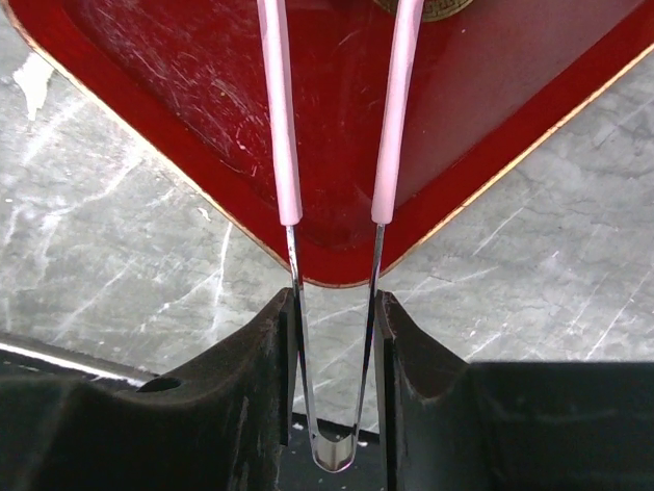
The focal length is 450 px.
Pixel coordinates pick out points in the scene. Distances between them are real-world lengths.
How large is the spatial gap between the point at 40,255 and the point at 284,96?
14.0 centimetres

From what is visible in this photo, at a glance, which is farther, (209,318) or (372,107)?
(209,318)

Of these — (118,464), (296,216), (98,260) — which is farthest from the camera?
(98,260)

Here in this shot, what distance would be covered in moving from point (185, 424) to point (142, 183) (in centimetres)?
15.8

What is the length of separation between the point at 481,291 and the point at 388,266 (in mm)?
64

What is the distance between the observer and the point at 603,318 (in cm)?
23.3

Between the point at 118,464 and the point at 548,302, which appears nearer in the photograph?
the point at 118,464

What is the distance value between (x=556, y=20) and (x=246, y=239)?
0.15 m

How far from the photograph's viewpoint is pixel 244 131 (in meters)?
0.18

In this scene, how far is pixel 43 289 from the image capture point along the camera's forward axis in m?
0.20

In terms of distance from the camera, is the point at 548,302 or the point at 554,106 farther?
the point at 548,302

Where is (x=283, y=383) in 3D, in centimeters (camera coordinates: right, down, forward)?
(-1.0, 3.4, 11.1)

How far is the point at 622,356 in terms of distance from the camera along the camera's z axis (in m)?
0.25

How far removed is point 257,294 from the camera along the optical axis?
21.2 centimetres

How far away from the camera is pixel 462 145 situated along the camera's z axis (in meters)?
0.19

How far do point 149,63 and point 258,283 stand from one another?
0.10m

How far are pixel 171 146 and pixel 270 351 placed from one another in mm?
100

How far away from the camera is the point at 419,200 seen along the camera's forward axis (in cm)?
19.1

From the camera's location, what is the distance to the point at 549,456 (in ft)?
0.10

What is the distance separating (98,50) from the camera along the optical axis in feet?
0.53

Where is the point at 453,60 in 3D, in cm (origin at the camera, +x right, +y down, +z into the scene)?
(4.9, -7.2, 17.2)

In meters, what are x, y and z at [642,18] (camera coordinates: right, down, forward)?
(0.119, -0.086, 0.161)

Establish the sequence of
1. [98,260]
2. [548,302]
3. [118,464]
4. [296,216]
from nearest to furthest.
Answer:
[118,464]
[296,216]
[98,260]
[548,302]
